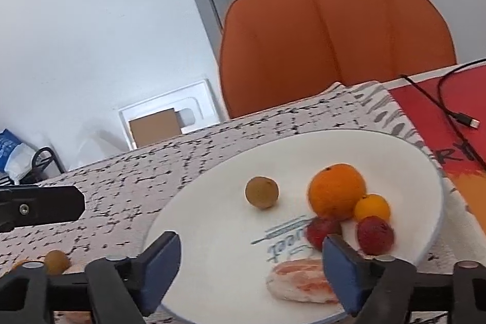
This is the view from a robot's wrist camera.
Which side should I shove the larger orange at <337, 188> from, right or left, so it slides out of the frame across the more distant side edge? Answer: Right
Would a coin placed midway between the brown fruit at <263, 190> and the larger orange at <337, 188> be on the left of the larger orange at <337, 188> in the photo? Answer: Yes
